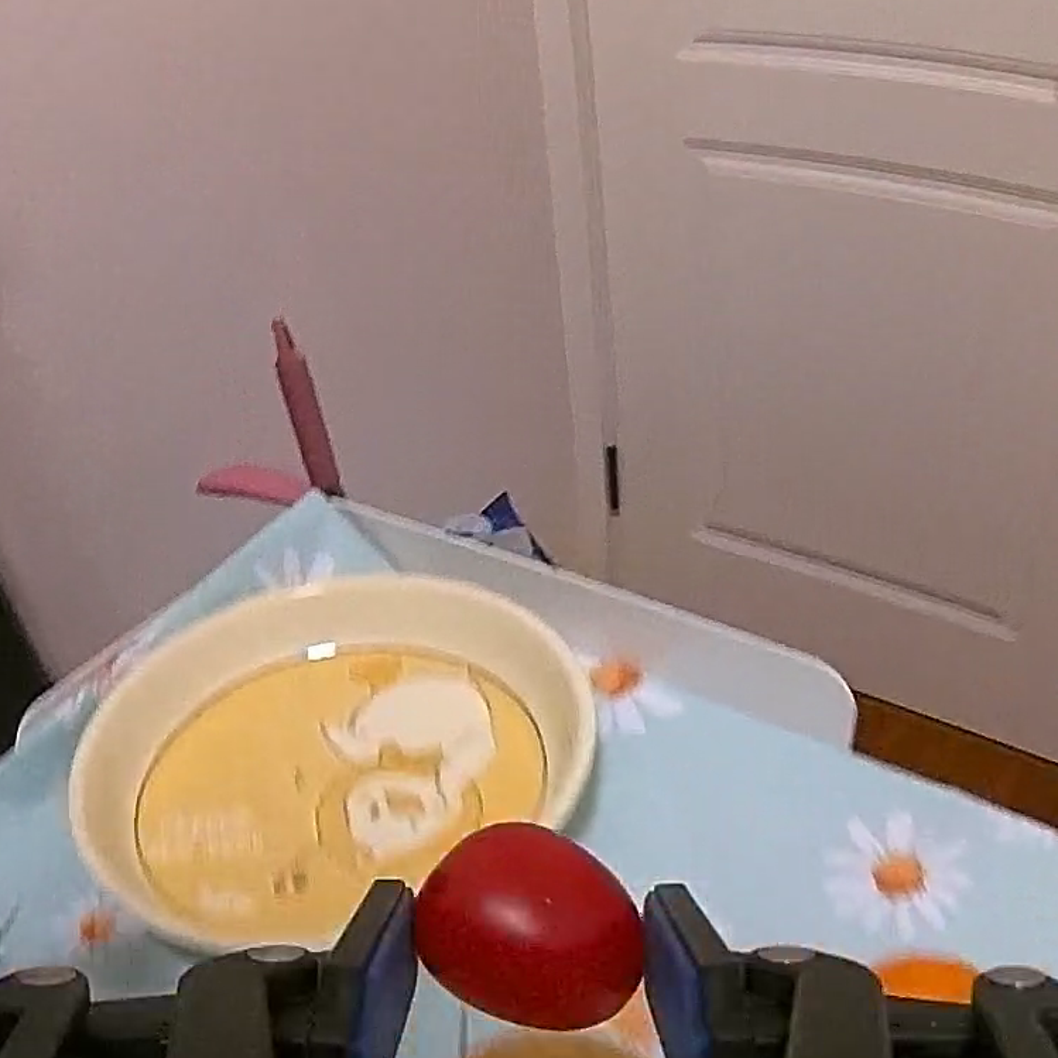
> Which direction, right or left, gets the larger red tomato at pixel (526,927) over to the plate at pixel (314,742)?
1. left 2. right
1
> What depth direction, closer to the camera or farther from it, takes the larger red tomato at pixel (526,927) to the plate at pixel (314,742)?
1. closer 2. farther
2
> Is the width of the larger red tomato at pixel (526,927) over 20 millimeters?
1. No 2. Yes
2
